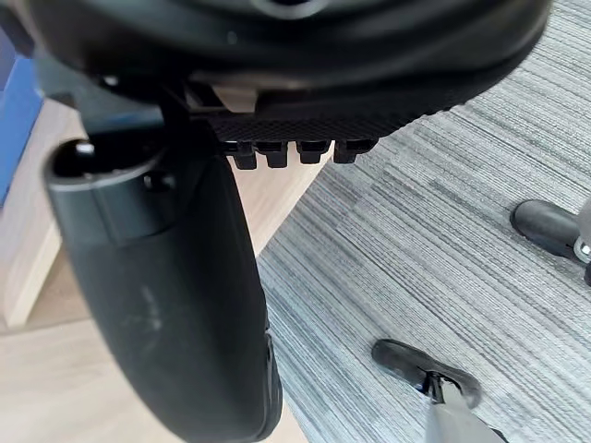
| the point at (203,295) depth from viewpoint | 2.4 in. |
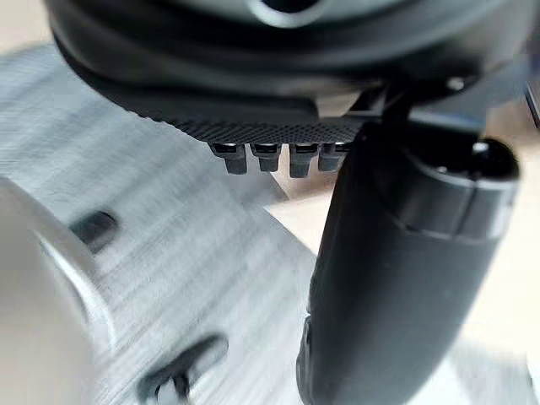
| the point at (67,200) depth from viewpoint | 17.9 in. |
